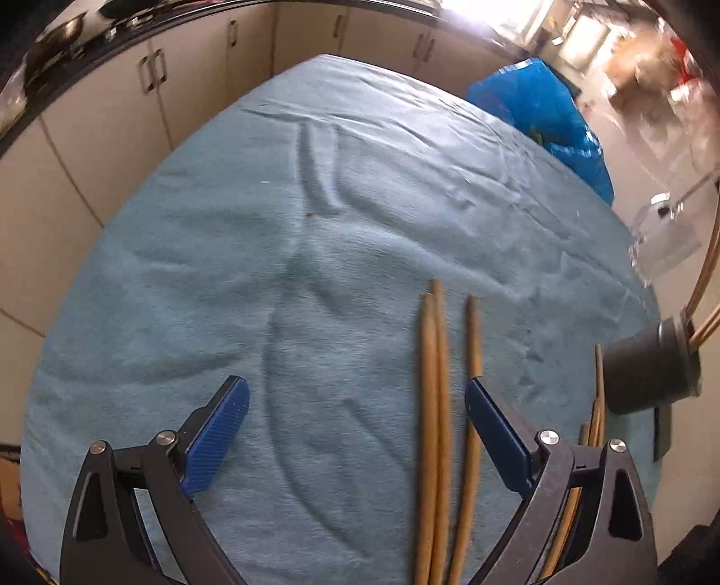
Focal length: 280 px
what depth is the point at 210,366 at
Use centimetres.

It's roughly 12.0 cm from the lens.

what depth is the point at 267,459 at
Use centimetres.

It's roughly 10.9 cm from the lens.

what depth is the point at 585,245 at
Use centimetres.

It's roughly 24.2 cm from the lens.

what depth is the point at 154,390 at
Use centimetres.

It's roughly 10.7 cm from the lens.

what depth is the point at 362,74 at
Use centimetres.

It's roughly 28.1 cm from the lens.

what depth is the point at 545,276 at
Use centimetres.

It's roughly 19.8 cm from the lens.

